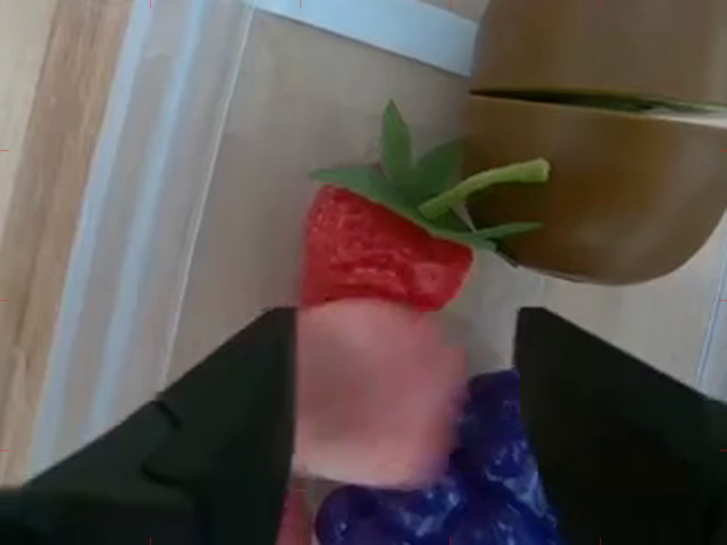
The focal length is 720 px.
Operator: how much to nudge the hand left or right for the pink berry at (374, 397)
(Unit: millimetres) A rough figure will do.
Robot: 6 mm to the left
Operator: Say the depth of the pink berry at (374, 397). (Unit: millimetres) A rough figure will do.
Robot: Roughly 118 mm
